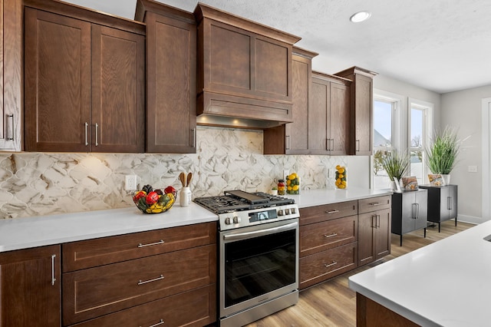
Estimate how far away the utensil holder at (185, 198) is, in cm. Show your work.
Opposite edges: (185, 186), (185, 206)
Real span ≈ 17.4 cm
Span in pixels = 206 − 186 = 20 px
Focal length ≈ 250 px
Distance from the camera = focal length × real span / span in pixels = 250 × 17.4 / 20 = 217.5 cm
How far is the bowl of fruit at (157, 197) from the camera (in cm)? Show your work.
Opposite edges: (132, 198), (176, 200)
Real span ≈ 32.9 cm
Span in pixels = √((176 − 132)² + (200 − 198)²) = 44 px
Distance from the camera = focal length × real span / span in pixels = 250 × 32.9 / 44 = 186.9 cm
